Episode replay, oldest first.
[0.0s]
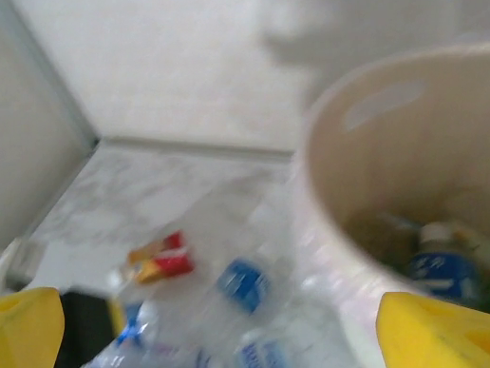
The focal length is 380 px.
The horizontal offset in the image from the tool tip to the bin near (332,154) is 10.3 centimeters right.
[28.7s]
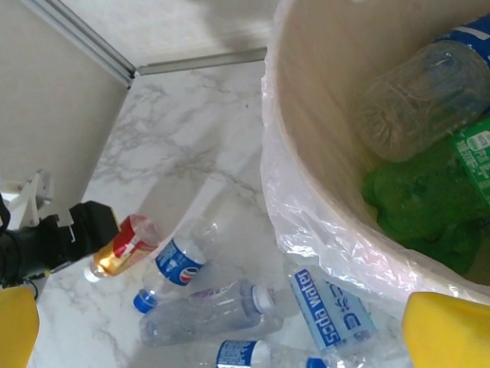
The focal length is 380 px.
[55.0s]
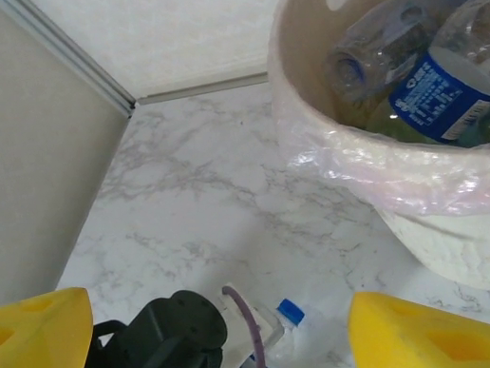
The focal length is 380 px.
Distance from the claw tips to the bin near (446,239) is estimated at 24.7 centimeters.
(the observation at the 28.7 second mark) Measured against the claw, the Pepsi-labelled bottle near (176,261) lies left.
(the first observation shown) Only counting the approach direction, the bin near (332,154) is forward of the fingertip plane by 25.0 centimeters.
